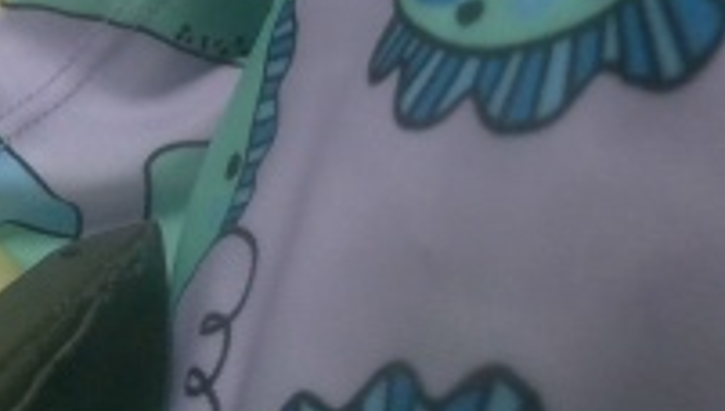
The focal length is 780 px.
Along the camera's viewing axis, the cloth located at (x=687, y=243) is 1.6in out.
The range from the camera to pixel (x=676, y=210) is 1.6in.
The camera is separated from pixel (x=52, y=127) by 3.8in.
A straight line from pixel (x=59, y=117) to the cloth located at (x=687, y=243) would be 3.1in long.
The distance from the camera to pixel (x=128, y=337) comes out to 3.1in.
Looking through the camera, pixel (x=135, y=254) is about 3.3in away.
The image puts pixel (x=59, y=117) at a depth of 3.9in.
